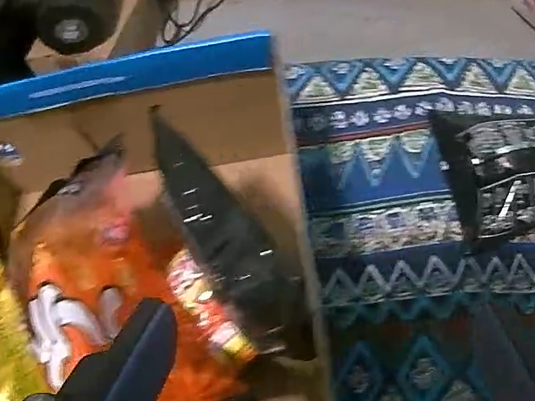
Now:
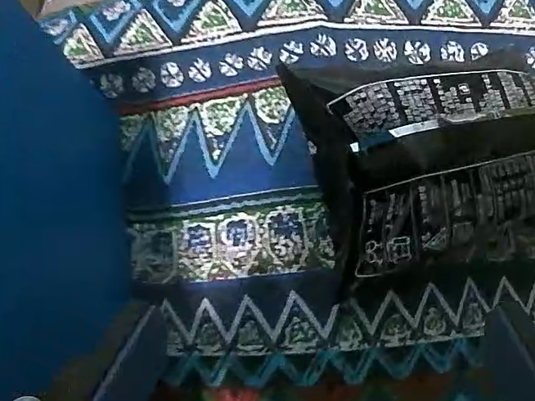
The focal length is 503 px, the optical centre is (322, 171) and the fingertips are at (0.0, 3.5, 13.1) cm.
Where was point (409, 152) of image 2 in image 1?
[508, 162]
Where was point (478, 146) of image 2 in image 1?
out of view
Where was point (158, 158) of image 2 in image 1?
[332, 174]
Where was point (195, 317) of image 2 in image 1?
[362, 278]
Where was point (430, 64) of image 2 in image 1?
[515, 115]
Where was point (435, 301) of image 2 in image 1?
[522, 266]
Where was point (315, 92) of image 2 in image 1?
[451, 127]
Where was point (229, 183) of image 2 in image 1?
[386, 190]
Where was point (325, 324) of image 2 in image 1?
[455, 274]
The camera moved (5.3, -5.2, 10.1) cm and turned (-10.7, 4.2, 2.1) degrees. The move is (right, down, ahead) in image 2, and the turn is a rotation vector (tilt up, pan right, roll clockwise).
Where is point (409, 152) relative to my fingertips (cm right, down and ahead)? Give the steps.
Match in image 1: (508, 162)
Lens distortion: small
Corrected for the turn = (508, 162) rotated by (10.7, -4.2, -2.1) degrees = (468, 62)
Parallax in y = 62 - 152 = -90 px
Pixels from centre = 62 - 171 = -109 px
Depth = (focal length × move down - pixels from centre × move ahead) / parallax = (503 × (-5.2) - (-109) × 10.1) / (-90) = (-2615.6 - (-1100.9)) / (-90) = -1514.7 / (-90) = 16.8 cm
Right of the camera = (x - centre x) × depth / focal length = (409 - 322) × 16.8 / 503 = 2.9 cm
Down from the camera = (y - centre y) × depth / focal length = (152 - 171) × 16.8 / 503 = -0.6 cm
Offset = (right, down, depth) - fingertips = (2.9, -0.6, 16.8) - (0.0, 3.5, 13.1) = (2.9, -4.1, 3.7) cm
If I closed now, would that point be between the fingertips? no
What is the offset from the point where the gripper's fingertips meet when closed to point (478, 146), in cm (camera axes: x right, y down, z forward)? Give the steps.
Match in image 1: out of view, so can't triangulate
Depth ≈ 16.4 cm
Right of the camera ≈ 5.3 cm
Down from the camera ≈ -0.9 cm
Offset = (right, down, depth) - fingertips = (5.3, -0.9, 16.4) - (0.0, 3.5, 13.1) = (5.3, -4.4, 3.3) cm
If I closed now, would that point be between the fingertips? no
